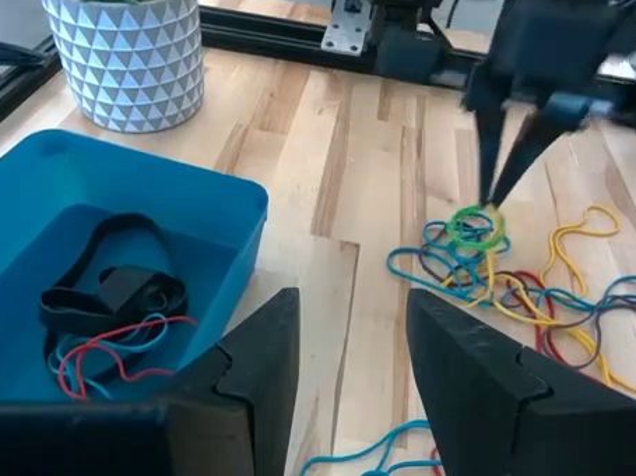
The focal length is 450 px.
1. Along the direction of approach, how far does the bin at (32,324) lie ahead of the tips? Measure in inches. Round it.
Around 6 inches
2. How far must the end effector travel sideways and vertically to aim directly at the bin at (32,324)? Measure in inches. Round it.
Left by 8 inches / down by 4 inches
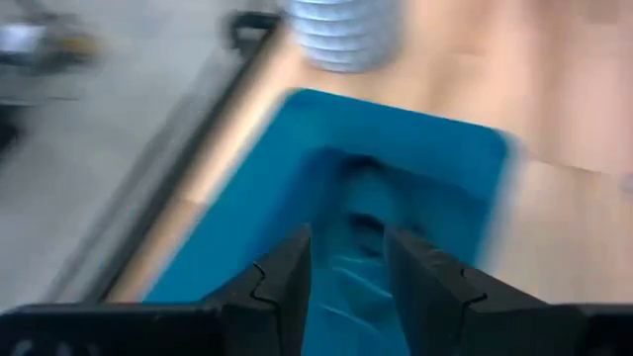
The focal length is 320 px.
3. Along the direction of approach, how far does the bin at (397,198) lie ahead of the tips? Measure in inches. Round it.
Around 6 inches
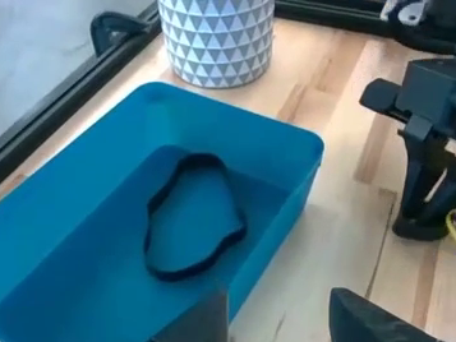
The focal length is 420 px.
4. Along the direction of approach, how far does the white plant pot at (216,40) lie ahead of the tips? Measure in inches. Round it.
Around 15 inches
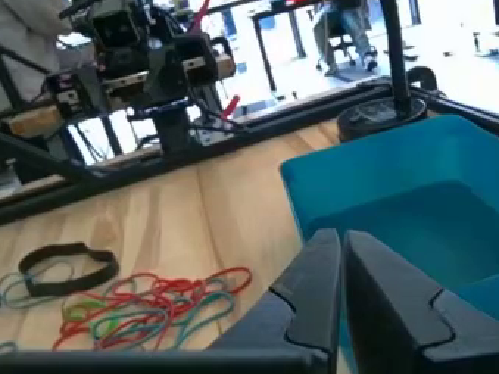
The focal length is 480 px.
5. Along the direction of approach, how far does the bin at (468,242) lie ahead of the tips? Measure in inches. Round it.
Around 10 inches
